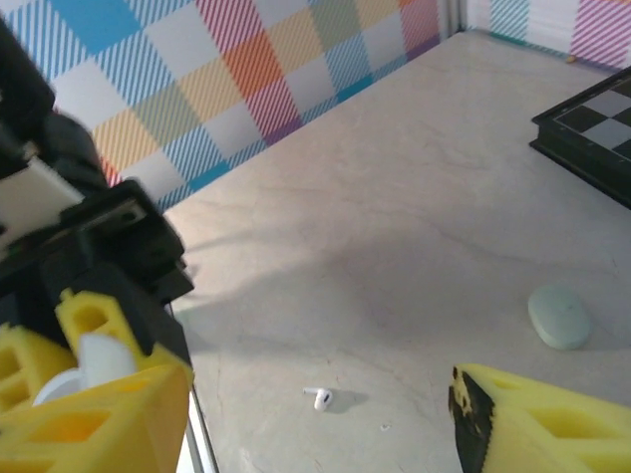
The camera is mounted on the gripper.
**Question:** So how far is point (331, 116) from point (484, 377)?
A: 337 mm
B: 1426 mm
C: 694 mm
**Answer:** C

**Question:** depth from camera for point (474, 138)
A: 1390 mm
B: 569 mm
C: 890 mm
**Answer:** B

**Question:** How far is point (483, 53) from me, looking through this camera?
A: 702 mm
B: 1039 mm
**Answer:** A

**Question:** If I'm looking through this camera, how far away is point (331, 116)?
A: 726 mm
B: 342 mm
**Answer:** A

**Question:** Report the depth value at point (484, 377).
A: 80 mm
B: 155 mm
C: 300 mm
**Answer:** A

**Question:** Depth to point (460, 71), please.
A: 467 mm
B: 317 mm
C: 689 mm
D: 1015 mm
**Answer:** C

